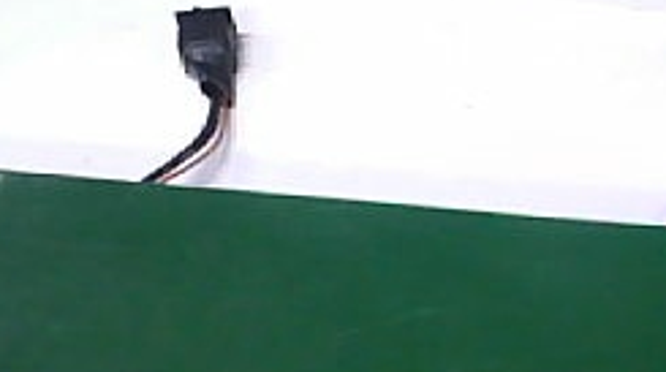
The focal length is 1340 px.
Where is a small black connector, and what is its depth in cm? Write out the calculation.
Location: (210, 44)
Edges: (209, 9), (209, 96)
Size in the image = 96 - 9 = 87 px
Real size ≈ 3.3 cm
Distance from the camera = focal length * real size / size in the image = 1340 * 3.3 / 87 = 50.8 cm
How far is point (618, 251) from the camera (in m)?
0.363
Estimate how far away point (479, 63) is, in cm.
50.0
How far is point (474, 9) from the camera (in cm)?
51.5
